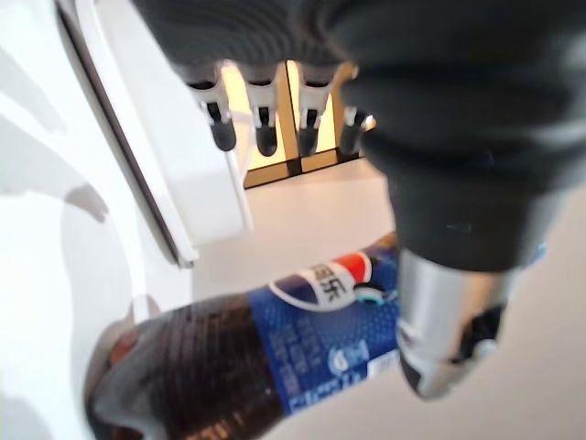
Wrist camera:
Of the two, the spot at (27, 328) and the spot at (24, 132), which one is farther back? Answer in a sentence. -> The spot at (24, 132) is deeper.
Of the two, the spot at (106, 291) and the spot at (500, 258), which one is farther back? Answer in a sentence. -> The spot at (106, 291) is deeper.
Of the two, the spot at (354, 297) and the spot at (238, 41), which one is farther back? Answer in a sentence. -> The spot at (354, 297) is deeper.
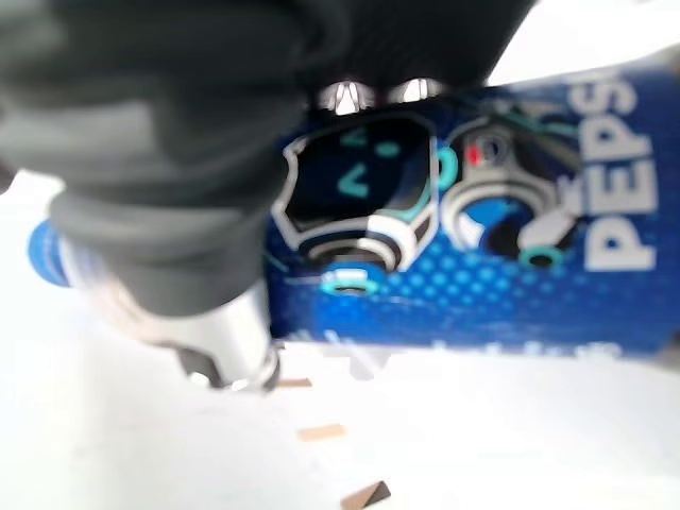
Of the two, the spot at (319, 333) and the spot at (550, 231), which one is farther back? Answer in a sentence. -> The spot at (319, 333) is deeper.
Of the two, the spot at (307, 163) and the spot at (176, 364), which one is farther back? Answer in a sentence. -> The spot at (176, 364) is deeper.
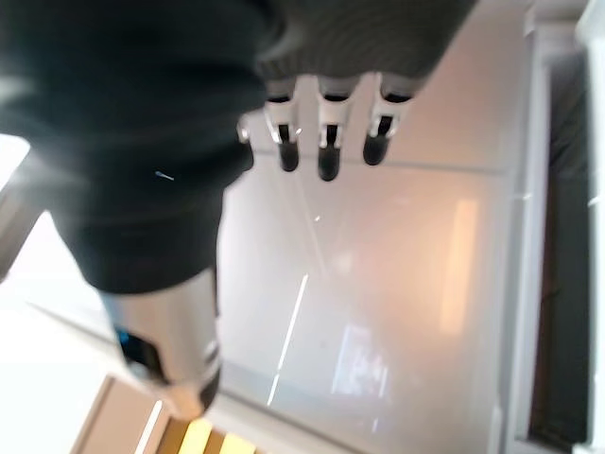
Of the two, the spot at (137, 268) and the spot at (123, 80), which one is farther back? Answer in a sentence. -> The spot at (137, 268) is deeper.
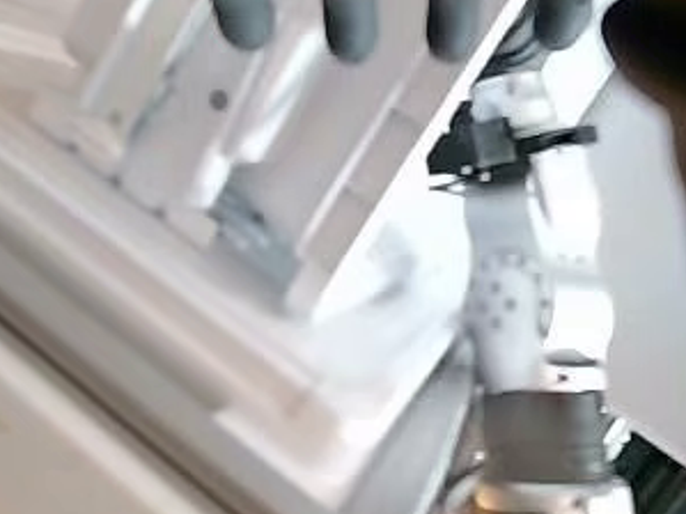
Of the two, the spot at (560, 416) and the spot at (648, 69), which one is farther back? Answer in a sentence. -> The spot at (560, 416) is deeper.
